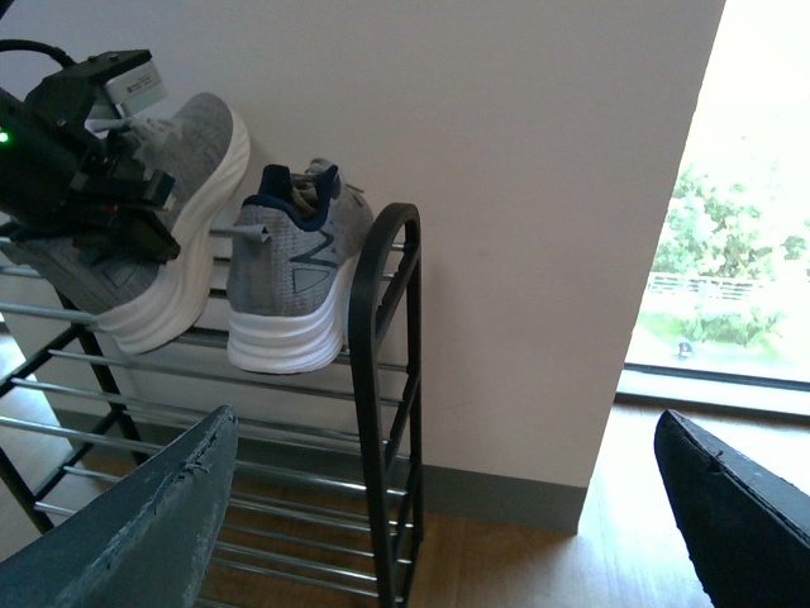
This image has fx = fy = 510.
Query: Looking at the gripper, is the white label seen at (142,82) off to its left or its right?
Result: left
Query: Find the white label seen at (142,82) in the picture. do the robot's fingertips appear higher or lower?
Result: lower
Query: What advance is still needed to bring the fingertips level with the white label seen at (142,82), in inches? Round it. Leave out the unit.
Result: 11
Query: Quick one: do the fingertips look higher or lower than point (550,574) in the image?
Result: higher
